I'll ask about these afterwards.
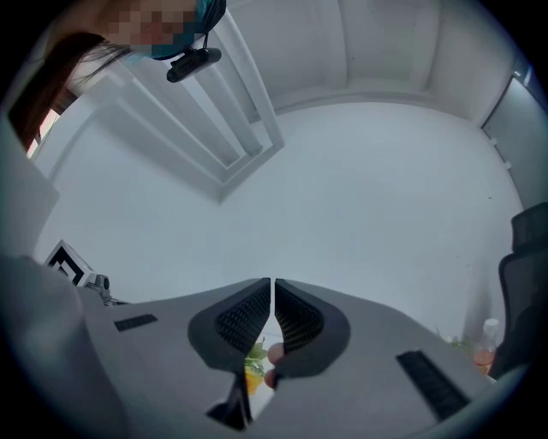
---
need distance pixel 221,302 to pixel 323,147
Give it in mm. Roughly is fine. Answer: 1012
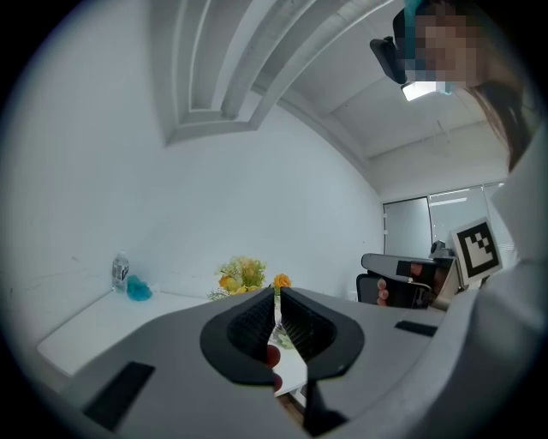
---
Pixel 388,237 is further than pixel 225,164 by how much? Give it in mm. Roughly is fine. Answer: 1240
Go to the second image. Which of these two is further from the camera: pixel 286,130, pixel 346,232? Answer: pixel 346,232
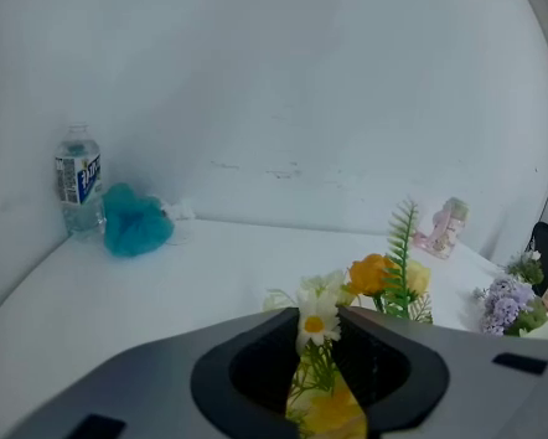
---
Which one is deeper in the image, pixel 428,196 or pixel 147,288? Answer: pixel 428,196
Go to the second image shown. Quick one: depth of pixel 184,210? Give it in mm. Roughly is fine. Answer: 636
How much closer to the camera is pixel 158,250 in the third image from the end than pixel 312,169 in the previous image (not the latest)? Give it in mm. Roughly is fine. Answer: 715
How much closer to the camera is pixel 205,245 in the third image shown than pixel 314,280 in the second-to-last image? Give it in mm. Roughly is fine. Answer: 733
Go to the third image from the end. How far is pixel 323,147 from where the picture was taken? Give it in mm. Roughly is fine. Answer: 824
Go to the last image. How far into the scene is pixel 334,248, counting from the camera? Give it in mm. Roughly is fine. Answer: 403
